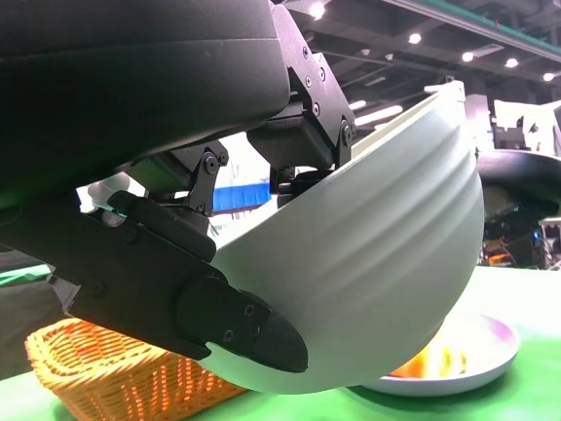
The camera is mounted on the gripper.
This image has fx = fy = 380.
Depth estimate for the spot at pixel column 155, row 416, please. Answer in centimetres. Close to 33.4cm.
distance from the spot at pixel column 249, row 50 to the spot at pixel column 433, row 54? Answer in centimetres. Approximately 566.2cm.
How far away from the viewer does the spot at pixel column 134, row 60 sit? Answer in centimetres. About 7.2cm from the camera.
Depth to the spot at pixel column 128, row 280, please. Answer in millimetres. Roughly 98mm from the viewpoint.
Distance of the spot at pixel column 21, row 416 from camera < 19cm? no
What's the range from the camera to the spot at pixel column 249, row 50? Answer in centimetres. 9.2cm from the camera.
